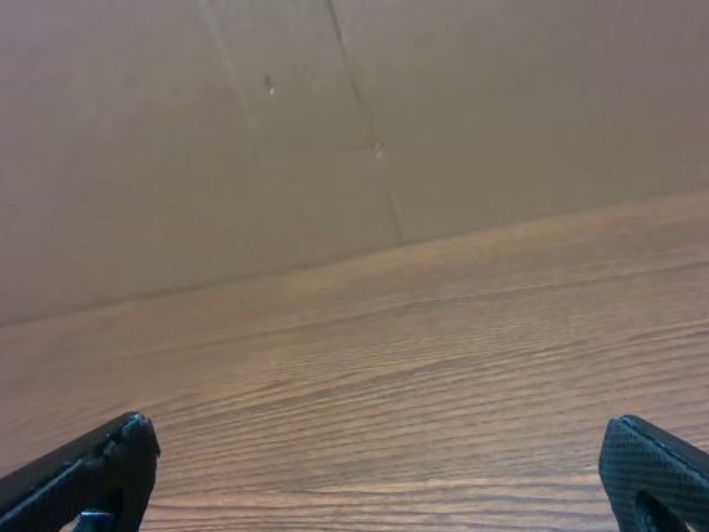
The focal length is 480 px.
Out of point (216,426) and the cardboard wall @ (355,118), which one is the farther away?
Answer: The cardboard wall @ (355,118).
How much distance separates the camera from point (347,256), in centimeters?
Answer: ~66.8 cm.
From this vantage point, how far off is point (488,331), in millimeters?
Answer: ~421 mm.
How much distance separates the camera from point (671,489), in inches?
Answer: ~2.8 in.
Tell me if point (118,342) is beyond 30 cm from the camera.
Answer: Yep.
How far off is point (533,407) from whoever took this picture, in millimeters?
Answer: ~329 mm.
